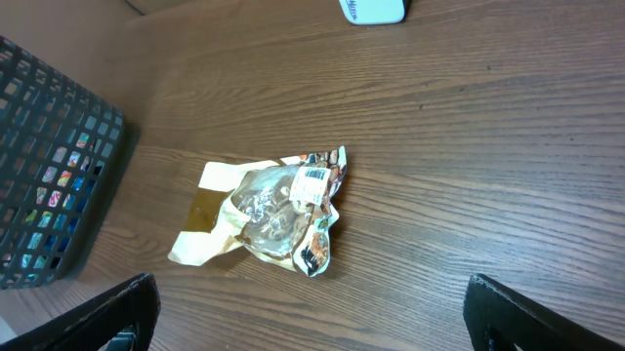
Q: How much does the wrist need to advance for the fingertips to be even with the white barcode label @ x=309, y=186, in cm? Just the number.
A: 25
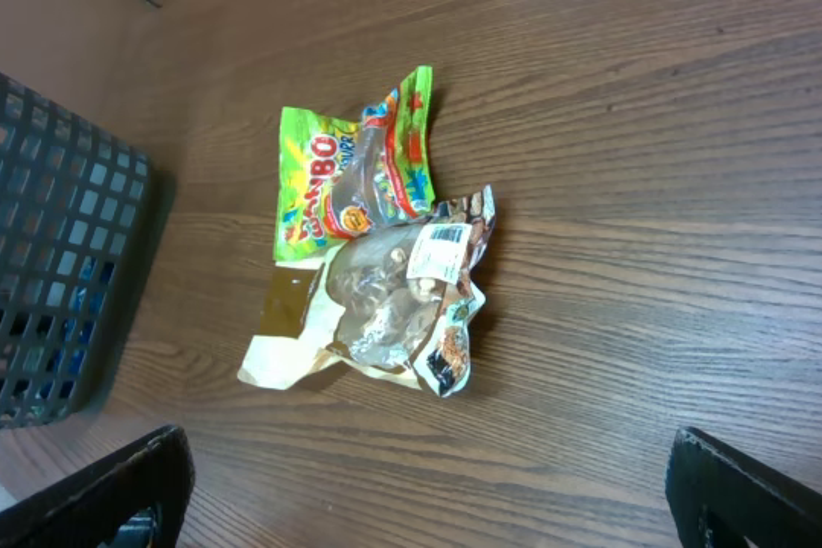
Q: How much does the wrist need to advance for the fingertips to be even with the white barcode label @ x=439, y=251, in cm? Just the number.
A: 26
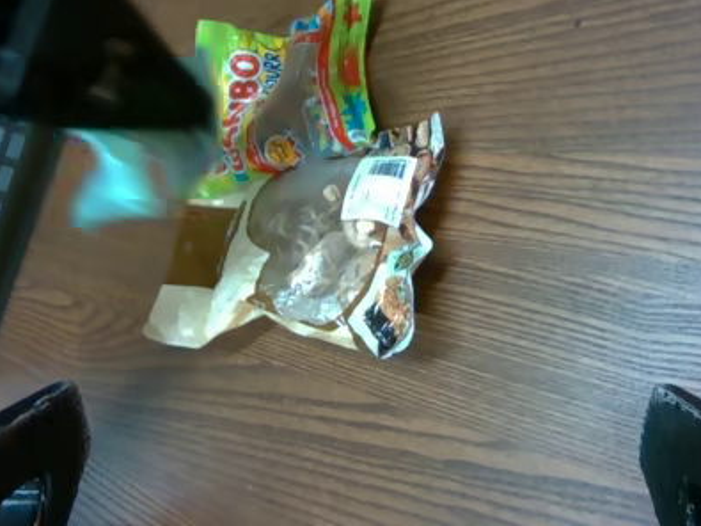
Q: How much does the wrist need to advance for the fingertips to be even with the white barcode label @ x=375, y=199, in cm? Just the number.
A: 25
